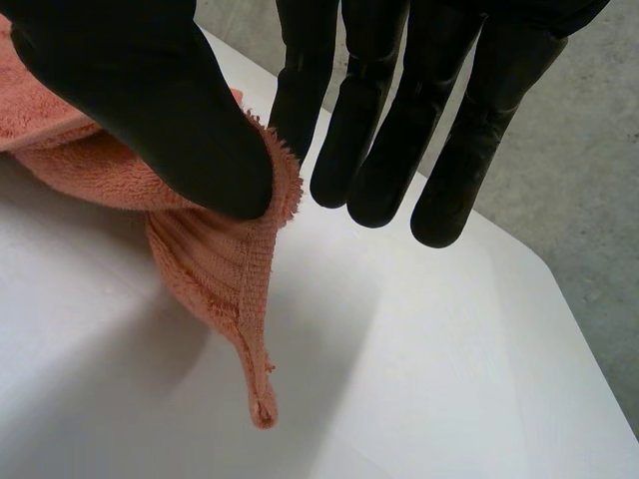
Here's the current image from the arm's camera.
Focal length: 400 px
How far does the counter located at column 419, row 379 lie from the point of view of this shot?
~0.231 m
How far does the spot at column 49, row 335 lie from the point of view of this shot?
~0.135 m
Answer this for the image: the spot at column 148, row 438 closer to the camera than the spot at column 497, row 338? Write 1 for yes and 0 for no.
1
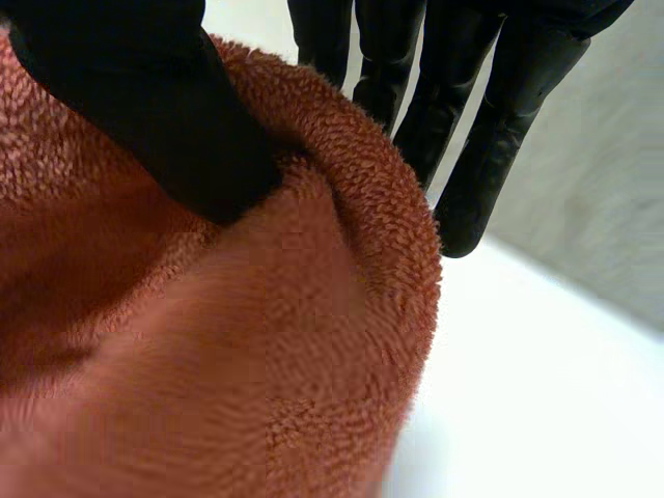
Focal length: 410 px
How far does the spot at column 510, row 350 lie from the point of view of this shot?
~0.389 m
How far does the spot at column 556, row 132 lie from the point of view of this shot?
~0.616 m
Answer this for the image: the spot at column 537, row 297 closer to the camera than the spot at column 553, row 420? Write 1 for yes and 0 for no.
0
